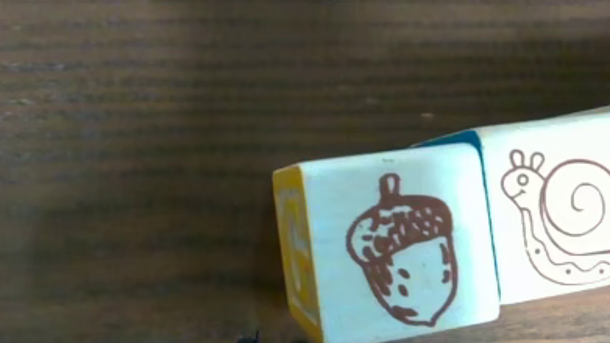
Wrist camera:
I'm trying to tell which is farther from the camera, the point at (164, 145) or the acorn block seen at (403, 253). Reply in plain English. I'd go with the point at (164, 145).
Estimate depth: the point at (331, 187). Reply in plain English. 7.8 centimetres, roughly.
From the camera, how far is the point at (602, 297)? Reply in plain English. Maybe 12.4 centimetres.
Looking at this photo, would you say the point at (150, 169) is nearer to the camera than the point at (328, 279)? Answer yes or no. no
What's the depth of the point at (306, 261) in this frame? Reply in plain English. 8.2 centimetres.
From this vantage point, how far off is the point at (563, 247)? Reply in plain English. 8.8 centimetres from the camera.
